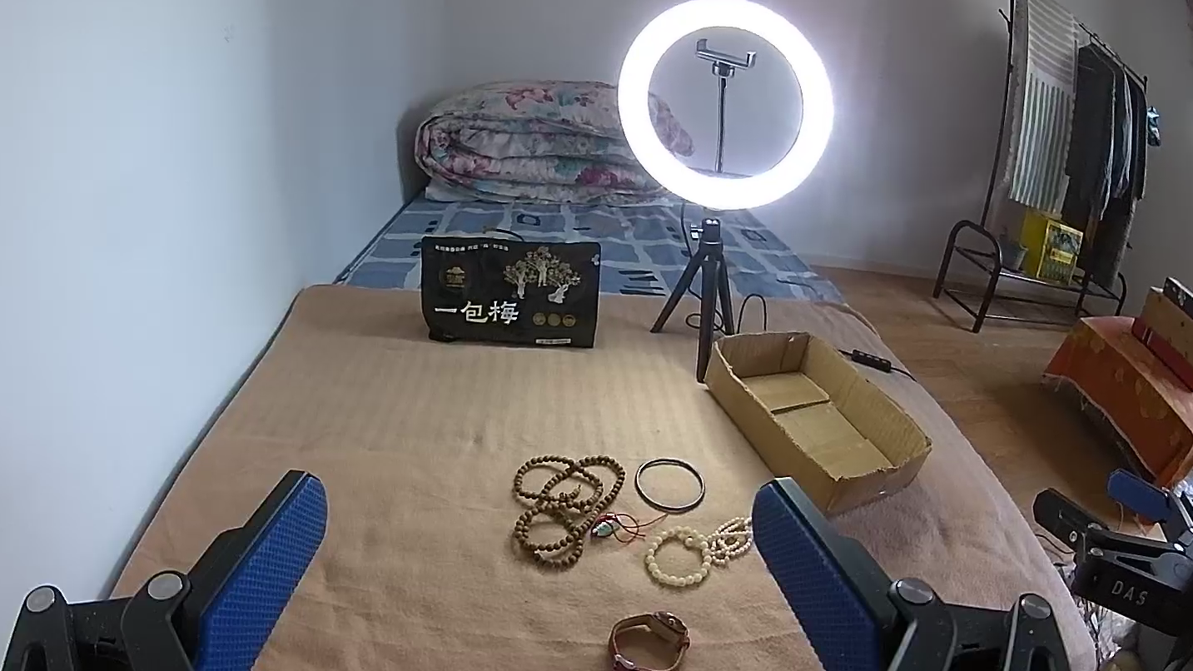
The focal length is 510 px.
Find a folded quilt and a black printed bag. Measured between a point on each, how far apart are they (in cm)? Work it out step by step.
Folded quilt: pixel (534, 149), depth ≈ 130.2 cm
Black printed bag: pixel (510, 305), depth ≈ 67.5 cm
Gap in the image plane ≈ 45.0 cm
Depth gap = 130.2 - 67.5 = 62.7 cm
Total distance = √(gap in the image plane² + depth gap²) = √(45.0² + 62.7²) = 77.2 cm
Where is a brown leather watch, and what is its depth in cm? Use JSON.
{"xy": [648, 648], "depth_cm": 32.2}
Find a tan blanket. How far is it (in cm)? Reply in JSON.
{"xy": [400, 440], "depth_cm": 51.9}
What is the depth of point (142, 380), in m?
0.407
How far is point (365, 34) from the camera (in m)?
0.910
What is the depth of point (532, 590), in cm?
37.1
